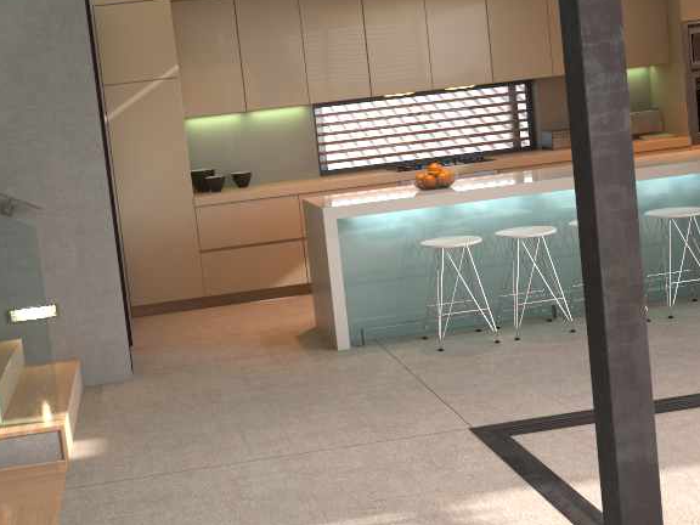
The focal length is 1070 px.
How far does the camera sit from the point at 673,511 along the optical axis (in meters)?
3.96

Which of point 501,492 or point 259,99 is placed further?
point 259,99

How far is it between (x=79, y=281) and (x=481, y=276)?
2.56 meters

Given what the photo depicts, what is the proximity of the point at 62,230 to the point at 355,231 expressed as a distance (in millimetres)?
1829

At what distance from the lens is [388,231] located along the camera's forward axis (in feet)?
22.6

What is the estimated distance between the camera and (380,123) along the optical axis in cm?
948

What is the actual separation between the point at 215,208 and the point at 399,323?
91.3 inches

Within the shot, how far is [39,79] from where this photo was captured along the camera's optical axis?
20.2 feet

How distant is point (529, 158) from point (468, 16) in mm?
1285

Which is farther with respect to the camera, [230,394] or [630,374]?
[230,394]

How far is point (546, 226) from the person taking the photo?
679 cm

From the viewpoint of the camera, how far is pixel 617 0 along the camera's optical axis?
9.47 feet

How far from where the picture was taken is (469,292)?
6545mm

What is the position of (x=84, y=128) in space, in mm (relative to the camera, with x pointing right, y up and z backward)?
(-1578, 798, -6255)

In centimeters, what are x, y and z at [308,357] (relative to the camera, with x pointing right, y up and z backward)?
(-26, -58, -664)

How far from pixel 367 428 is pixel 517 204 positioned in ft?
7.96

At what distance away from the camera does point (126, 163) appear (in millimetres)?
8328

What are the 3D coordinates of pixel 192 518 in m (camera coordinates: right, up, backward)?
(-0.62, -1.00, -4.22)

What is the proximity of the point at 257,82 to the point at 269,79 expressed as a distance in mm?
102

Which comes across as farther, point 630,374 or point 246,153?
point 246,153

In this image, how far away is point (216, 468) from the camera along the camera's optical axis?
15.6 ft

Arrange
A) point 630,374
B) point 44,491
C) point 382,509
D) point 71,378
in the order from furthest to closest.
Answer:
point 71,378 > point 44,491 > point 382,509 > point 630,374

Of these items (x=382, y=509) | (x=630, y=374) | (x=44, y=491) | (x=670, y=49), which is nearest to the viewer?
(x=630, y=374)
